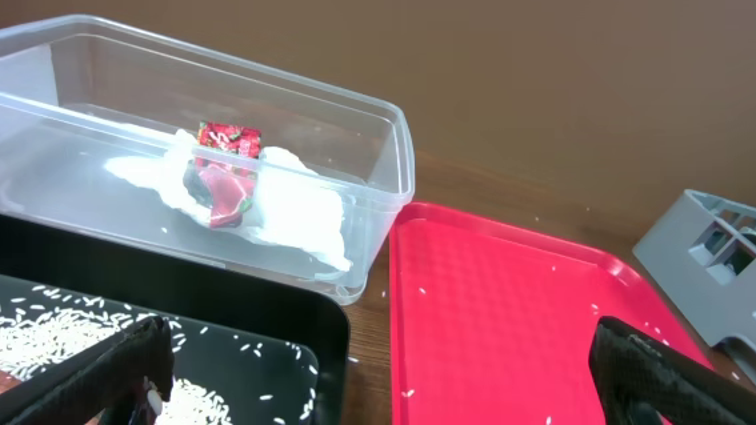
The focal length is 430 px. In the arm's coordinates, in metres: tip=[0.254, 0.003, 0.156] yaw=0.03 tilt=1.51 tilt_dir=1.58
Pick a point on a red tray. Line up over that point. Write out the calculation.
Red tray: pixel (504, 291)
Where the gripper would land: below the image
Offset right in the image ≈ 0.171 m
Offset up in the image ≈ 0.236 m
Image right, in the arm's axes = (cos(yaw), sin(yaw)) = (cos(0.03), sin(0.03)) = (1.000, 0.030)
Image up, in the arm's axes = (-sin(yaw), cos(yaw)) = (-0.030, 1.000)
Move = offset right × image right + offset up × image up = 0.171 × (1.000, 0.030) + 0.236 × (-0.030, 1.000) = (0.164, 0.241) m
Goal = tip + move = (0.254, 0.003) + (0.164, 0.241) = (0.418, 0.244) m
Length of the move = √(0.164² + 0.241²) = 0.292 m
Lined up before the move (within 0.02 m)? 0.292 ≥ 0.02, so no
